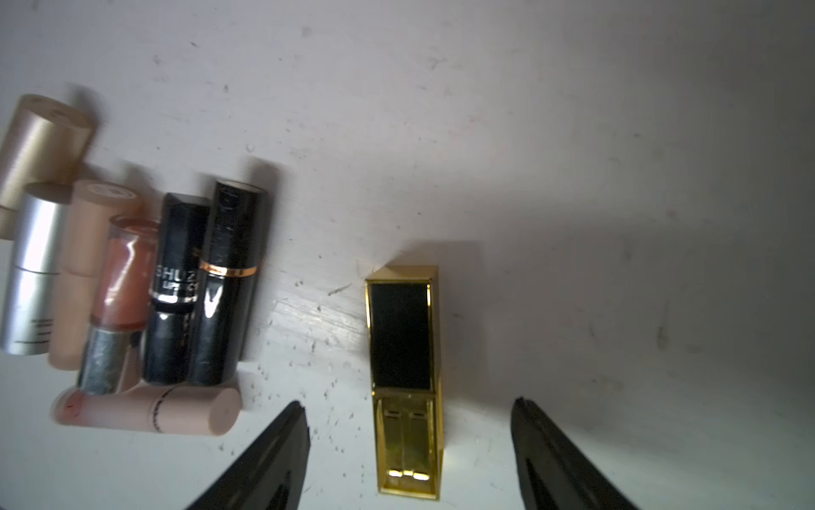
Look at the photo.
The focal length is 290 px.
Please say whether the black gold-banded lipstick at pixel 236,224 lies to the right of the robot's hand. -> No
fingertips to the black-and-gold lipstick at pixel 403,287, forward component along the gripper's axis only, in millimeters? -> About 17 millimeters
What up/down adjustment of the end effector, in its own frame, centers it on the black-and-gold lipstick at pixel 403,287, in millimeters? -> Up: 36 millimeters
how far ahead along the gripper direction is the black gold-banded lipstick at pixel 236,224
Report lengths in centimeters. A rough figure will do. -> About 4 centimeters
